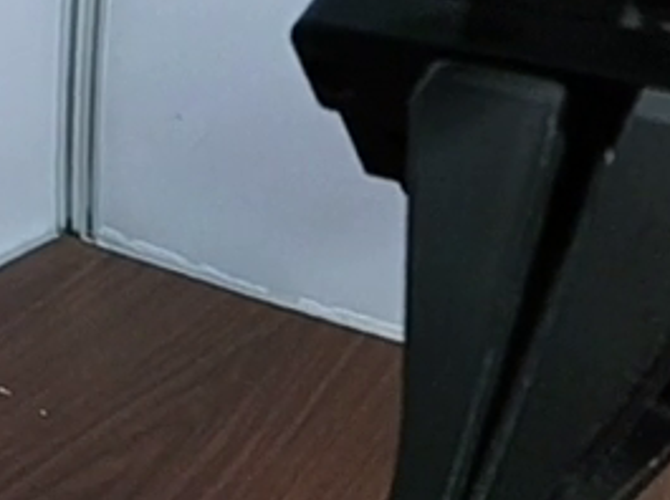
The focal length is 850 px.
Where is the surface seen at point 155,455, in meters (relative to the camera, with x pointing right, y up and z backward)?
(-0.107, -0.121, -0.485)

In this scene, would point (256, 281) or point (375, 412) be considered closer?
point (375, 412)

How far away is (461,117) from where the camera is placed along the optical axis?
103 millimetres

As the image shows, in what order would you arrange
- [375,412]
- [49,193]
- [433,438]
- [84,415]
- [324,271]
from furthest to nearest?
[49,193]
[324,271]
[375,412]
[84,415]
[433,438]

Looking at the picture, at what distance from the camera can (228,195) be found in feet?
2.415

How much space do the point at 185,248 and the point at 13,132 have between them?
189 mm

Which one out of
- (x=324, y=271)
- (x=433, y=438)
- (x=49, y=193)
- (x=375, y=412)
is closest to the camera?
(x=433, y=438)

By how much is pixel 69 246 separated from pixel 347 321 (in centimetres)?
25.3

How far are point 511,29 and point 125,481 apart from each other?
415mm

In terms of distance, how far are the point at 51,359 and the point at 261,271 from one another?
0.232 meters

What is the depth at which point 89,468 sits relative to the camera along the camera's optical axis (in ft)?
1.532

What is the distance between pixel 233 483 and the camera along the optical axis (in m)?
0.472

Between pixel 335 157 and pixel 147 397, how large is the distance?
253mm

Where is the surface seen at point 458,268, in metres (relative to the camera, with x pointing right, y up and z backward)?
(0.014, -0.002, -0.098)

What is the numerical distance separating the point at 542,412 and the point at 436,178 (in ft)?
0.103

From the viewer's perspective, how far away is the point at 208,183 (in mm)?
741

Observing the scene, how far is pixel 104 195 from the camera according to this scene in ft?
2.613

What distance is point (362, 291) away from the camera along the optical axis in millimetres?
714

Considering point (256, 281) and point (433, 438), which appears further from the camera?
point (256, 281)

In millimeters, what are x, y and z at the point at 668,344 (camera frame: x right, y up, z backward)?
(36, -10, -86)

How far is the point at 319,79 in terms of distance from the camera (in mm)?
127

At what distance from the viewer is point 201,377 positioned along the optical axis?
0.568m

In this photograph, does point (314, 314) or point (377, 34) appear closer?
point (377, 34)
